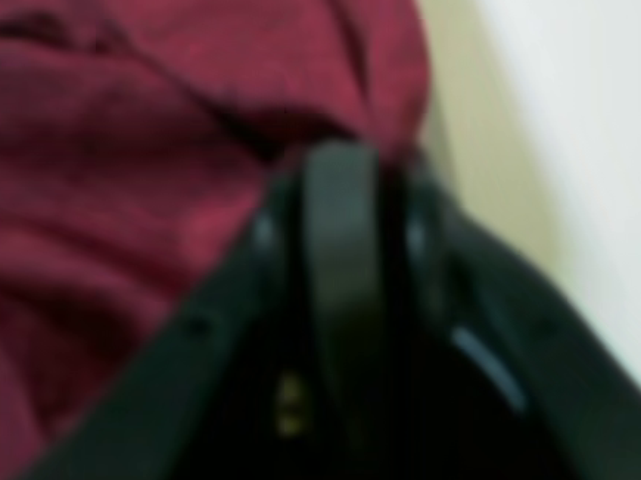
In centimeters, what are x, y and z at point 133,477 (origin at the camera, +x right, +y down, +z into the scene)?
(-1.4, 1.9, 6.4)

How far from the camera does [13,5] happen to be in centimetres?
17.5

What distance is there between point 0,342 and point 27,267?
16 mm

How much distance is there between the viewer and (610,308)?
140 millimetres

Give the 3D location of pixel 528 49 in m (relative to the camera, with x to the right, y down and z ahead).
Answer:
(0.041, -0.038, 0.158)

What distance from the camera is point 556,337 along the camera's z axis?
8.0 centimetres

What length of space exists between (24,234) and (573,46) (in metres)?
0.112

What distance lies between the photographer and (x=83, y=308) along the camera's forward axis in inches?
5.97

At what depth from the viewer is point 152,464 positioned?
0.215 ft

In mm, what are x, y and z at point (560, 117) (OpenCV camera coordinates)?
(46, -23, 152)

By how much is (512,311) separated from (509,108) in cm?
8.0

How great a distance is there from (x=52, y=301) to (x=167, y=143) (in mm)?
36

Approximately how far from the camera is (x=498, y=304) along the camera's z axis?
0.086 m

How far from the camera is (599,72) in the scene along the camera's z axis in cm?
15.3

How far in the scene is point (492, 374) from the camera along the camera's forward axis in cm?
8.2

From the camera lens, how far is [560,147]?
0.493ft
